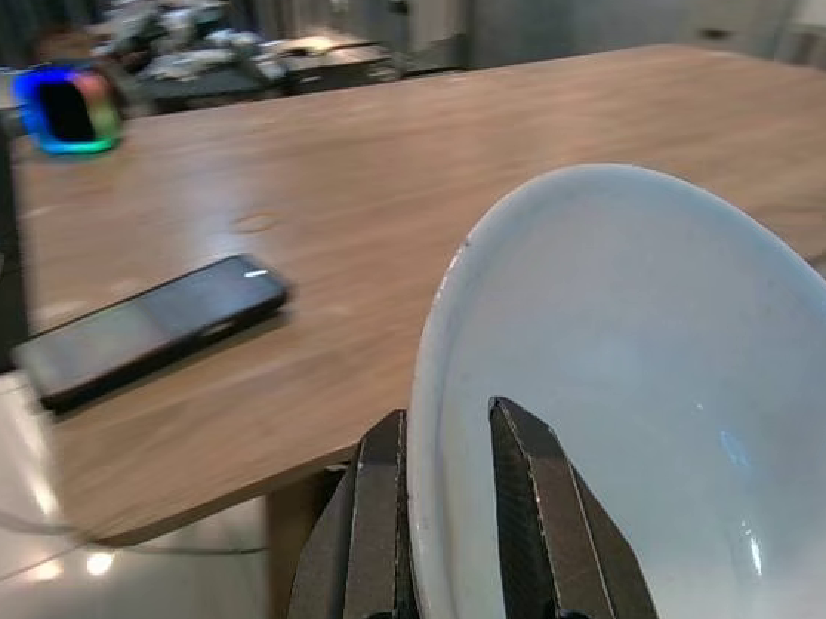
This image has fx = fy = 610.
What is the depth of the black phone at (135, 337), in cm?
34.5
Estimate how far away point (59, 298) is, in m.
0.388
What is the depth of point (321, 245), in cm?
46.4
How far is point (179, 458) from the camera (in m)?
0.267
